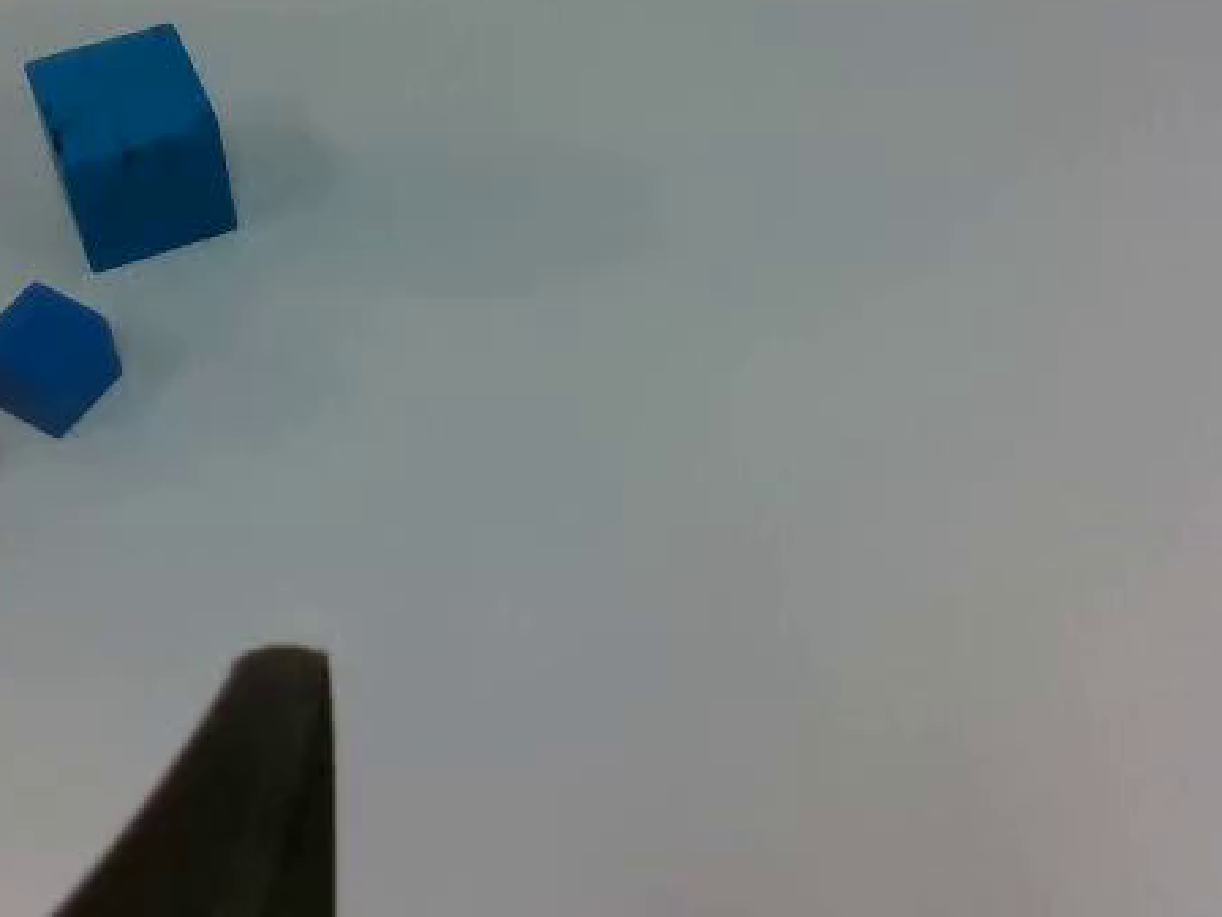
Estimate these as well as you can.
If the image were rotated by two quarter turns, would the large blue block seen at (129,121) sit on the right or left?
right
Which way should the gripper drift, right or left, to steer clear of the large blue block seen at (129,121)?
right
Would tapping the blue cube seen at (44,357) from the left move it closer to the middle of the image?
yes
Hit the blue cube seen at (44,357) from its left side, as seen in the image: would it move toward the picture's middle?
yes
